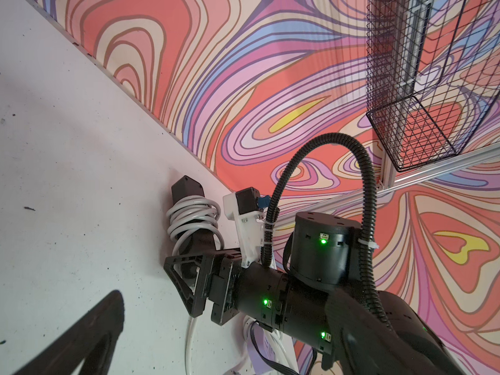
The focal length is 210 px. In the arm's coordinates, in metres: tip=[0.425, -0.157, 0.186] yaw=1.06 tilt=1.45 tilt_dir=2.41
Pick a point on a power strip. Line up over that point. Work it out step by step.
Power strip: at (187, 191)
Where the gripper would land: (23, 352)
Offset right in the image ≈ 0.081 m
Offset up in the image ≈ 0.206 m
Image right, in the arm's axes = (cos(yaw), sin(yaw)) = (cos(1.06), sin(1.06)) = (0.489, 0.872)
Image up, in the arm's axes = (-sin(yaw), cos(yaw)) = (-0.872, 0.489)
Move = offset right · image right + offset up · image up = 0.081 · (0.489, 0.872) + 0.206 · (-0.872, 0.489) = (-0.140, 0.171) m
Goal = tip + move = (0.425, -0.157) + (-0.140, 0.171) = (0.285, 0.014) m
Distance to move = √((-0.140)² + 0.171²) = 0.221 m
Lined up already (within 0.02 m)? 0.221 ≥ 0.02, so no
